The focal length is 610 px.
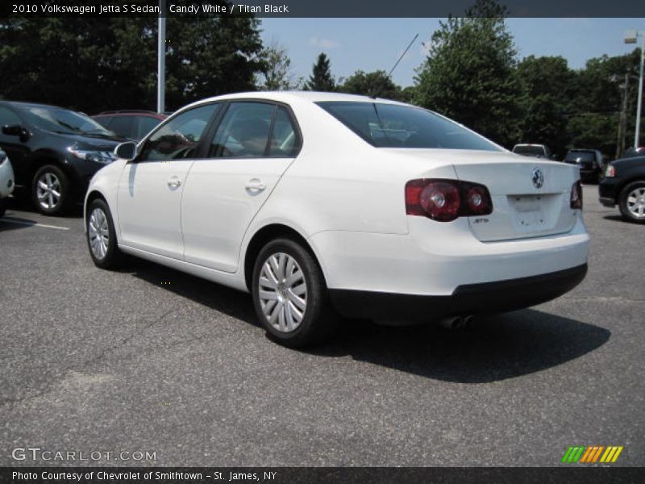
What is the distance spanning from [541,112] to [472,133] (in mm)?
65190

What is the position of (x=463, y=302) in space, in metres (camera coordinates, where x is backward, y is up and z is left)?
(-3.17, -0.32, -0.73)

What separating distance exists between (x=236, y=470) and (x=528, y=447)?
126 centimetres

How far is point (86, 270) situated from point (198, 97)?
117ft

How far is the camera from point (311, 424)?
2.83 m

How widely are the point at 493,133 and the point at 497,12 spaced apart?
708 cm

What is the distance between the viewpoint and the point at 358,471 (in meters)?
2.44

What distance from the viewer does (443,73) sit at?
3381 centimetres

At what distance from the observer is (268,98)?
4246 mm

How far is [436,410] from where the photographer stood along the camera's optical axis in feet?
9.82

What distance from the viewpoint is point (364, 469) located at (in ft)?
8.05

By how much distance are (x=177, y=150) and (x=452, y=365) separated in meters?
2.72

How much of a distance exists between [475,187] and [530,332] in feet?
5.03

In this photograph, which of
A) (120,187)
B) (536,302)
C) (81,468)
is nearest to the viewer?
(81,468)

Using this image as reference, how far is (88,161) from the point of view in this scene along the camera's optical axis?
8992 mm

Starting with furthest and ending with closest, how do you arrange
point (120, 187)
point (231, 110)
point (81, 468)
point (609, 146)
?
point (609, 146)
point (120, 187)
point (231, 110)
point (81, 468)

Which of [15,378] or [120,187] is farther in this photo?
[120,187]

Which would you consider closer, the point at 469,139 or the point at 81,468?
the point at 81,468

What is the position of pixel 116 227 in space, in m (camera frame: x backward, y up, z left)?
(-5.52, 0.13, 1.86)

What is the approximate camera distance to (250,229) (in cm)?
397

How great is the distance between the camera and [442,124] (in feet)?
14.2

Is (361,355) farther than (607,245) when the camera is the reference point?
No

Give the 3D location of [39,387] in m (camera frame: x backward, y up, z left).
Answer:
(-3.15, -0.75, 1.46)
